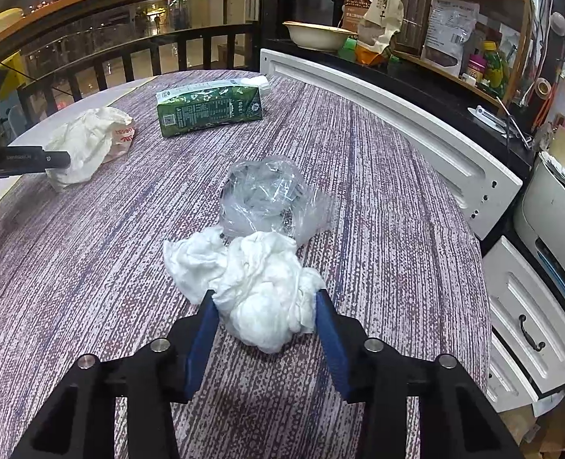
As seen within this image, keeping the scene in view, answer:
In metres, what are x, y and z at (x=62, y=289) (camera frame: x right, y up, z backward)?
(-0.156, -0.043, -0.130)

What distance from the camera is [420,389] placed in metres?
0.063

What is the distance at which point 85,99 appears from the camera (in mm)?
392

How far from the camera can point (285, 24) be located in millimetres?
528

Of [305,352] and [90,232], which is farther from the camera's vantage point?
[90,232]

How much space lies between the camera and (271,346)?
112 mm

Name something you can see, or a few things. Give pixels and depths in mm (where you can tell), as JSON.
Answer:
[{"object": "white tissue wad", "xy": [254, 281], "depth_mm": 119}, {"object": "bowl", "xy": [317, 33], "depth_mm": 504}, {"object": "white drawer cabinet", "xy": [392, 100], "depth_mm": 430}, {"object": "wrapper", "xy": [87, 146], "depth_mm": 197}, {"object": "green milk carton", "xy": [208, 107], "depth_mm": 252}, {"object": "clear plastic bag", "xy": [271, 201]}]

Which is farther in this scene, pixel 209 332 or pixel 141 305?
pixel 141 305

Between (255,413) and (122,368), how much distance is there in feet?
0.234

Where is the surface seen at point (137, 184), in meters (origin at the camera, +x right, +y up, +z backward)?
(-0.132, 0.042, -0.206)

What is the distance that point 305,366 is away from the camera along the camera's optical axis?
12.2cm

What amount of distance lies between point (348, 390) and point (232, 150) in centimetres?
23.3

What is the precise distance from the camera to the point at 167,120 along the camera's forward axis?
0.240 metres

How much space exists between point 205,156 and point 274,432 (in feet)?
0.764

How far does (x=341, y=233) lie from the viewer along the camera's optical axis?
0.184 metres

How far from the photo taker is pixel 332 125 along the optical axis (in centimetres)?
30.1

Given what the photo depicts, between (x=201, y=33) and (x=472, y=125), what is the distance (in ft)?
4.197
